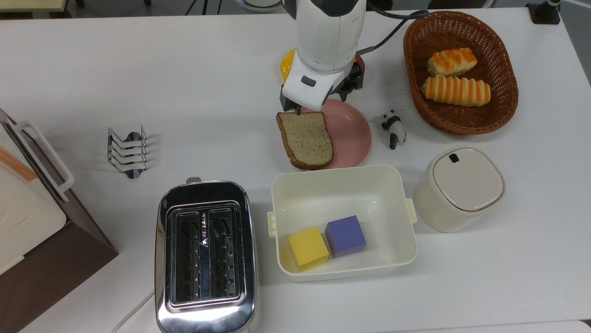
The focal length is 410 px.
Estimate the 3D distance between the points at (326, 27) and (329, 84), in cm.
11.7
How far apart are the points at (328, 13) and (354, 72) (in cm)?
24.6
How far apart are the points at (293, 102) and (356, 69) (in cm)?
12.7
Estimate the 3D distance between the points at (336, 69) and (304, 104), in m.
0.068
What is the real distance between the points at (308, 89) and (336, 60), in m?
0.060
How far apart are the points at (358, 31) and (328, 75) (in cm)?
9.0
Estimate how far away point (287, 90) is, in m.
0.601
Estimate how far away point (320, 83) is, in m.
0.593
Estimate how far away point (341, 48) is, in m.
0.529
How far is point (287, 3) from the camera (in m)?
0.545
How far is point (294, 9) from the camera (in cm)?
54.5
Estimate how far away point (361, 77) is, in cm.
71.7
